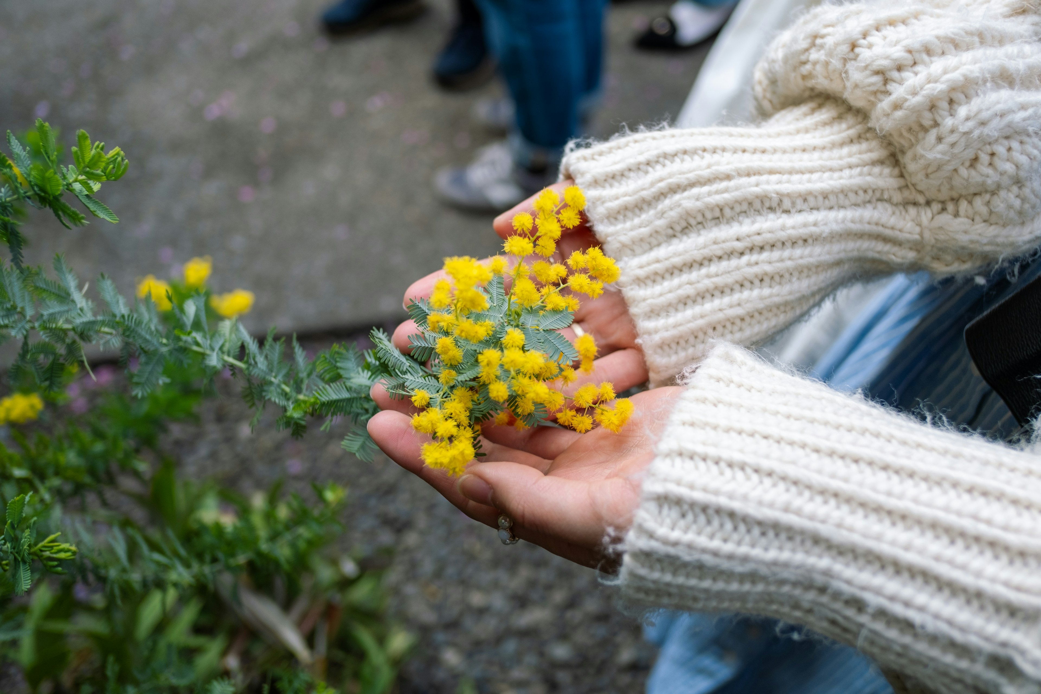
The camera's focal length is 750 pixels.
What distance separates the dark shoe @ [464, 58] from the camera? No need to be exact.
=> About 1.4 meters.
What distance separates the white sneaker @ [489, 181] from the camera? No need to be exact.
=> About 1.2 meters.
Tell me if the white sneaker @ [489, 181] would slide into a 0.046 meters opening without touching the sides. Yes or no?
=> no
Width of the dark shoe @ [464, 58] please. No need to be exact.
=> It measures about 0.1 meters.
